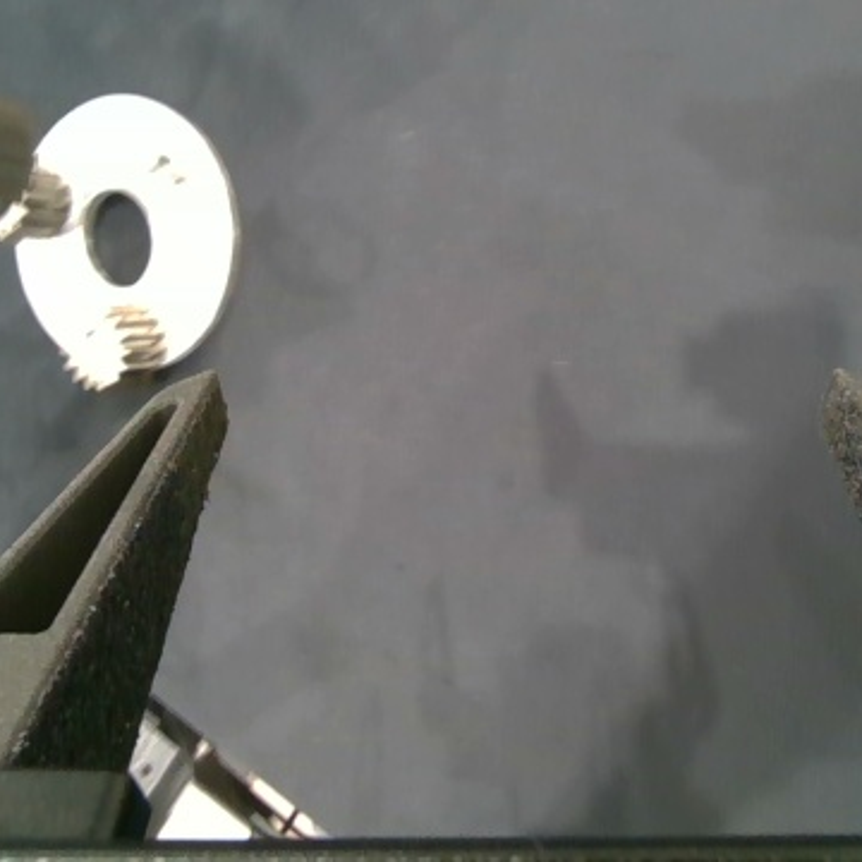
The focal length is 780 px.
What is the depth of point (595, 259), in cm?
32.2
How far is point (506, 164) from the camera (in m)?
0.330
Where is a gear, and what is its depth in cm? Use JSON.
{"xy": [123, 343], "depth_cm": 37.9}
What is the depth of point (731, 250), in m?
0.303
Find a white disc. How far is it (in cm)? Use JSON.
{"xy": [123, 147], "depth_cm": 39.0}
